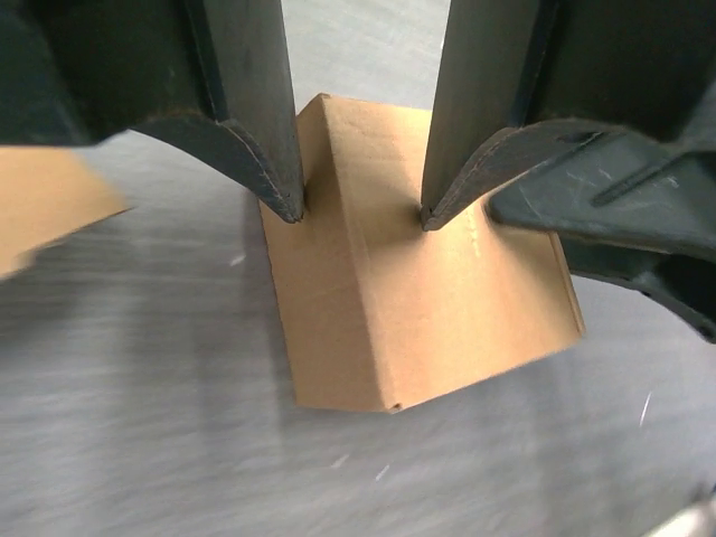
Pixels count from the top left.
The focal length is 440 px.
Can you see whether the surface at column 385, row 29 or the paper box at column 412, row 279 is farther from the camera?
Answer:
the surface at column 385, row 29
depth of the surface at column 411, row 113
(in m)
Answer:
about 0.161 metres
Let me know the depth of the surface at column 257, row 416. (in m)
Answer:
about 0.164 metres
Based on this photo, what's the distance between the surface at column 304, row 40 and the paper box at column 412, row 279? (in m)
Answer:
about 0.152 metres
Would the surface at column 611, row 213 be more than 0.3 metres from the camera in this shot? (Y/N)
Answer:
N
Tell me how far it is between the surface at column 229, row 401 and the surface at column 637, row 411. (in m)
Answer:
about 0.290 metres
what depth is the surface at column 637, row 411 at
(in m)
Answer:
about 0.306 metres
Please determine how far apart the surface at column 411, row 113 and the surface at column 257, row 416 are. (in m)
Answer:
about 0.126 metres
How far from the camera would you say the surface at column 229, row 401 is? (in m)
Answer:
about 0.160 metres
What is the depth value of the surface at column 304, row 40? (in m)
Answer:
about 0.223 metres
